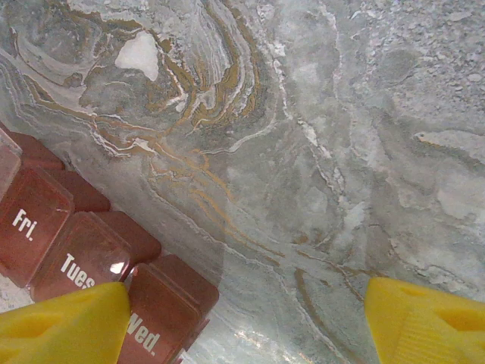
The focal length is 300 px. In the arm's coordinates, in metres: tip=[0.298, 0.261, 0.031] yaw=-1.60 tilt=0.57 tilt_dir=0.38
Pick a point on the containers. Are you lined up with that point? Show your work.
Containers: at (76, 251)
Going straight down, the gripper lands at: (256, 282)
Error right in the picture ≈ -0.056 m
Error up in the picture ≈ 0.013 m
Picture right, in the arm's axes = (cos(yaw), sin(yaw)) = (cos(-1.60), sin(-1.60)) = (-0.029, -1.000)
Picture up, in the arm's axes = (-sin(yaw), cos(yaw)) = (1.000, -0.029)
Move = error right × picture right + error up × picture up = -0.056 × (-0.029, -1.000) + 0.013 × (1.000, -0.029) = (0.015, 0.056) m
New position = tip + move = (0.298, 0.261) + (0.015, 0.056) = (0.313, 0.317) m
Length of the move = √(0.015² + 0.056²) = 0.058 m
Lined up (within 0.02 m)? 0.058 ≥ 0.02, so no
